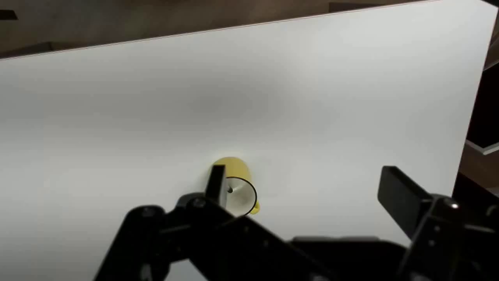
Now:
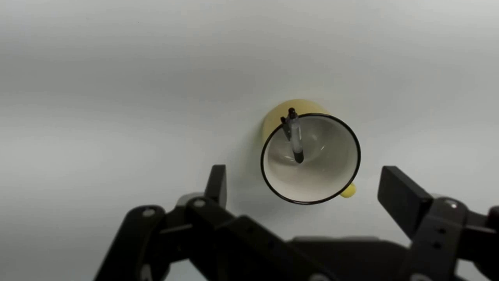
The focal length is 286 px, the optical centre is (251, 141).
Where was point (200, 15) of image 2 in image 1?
[169, 114]
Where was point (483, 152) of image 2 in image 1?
[337, 181]
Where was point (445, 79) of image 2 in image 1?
[311, 145]
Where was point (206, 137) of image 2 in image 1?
[173, 177]
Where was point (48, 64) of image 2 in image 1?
[75, 139]
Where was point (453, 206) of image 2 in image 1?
on the gripper
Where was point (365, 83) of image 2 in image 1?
[266, 147]
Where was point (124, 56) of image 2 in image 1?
[123, 134]
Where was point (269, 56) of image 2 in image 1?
[210, 133]
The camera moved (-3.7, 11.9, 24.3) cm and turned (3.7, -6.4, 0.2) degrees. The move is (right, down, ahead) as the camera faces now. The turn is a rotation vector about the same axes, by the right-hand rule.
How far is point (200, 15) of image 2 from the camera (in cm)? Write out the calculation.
Same point in image 1: (169, 114)
Lens distortion: small
Corrected for the turn = (169, 114) rotated by (-3.7, 6.4, -0.2) degrees = (203, 133)
Disparity in y = 133 − 15 = 118 px
Pixels from centre = 133 − 141 = -8 px
Depth = (focal length × move down − pixels from centre × move ahead) / disparity = (286 × 11.9 − (-8) × 24.3) / 118 = (3403.4 − (-194.4)) / 118 = 3597.8 / 118 = 30.5 cm
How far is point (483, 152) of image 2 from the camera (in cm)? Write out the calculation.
Same point in image 1: (337, 181)
Lens distortion: small
Corrected for the turn = (337, 181) rotated by (-3.7, 6.4, -0.2) degrees = (375, 202)
Disparity in x = 375 − 483 = -108 px
Pixels from centre = 375 − 251 = 124 px
Depth = (focal length × move right − pixels from centre × move ahead) / disparity = (286 × (-3.7) − 124 × 24.3) / (-108) = (-1058.2 − 3013.2) / (-108) = -4071.4 / (-108) = 37.7 cm
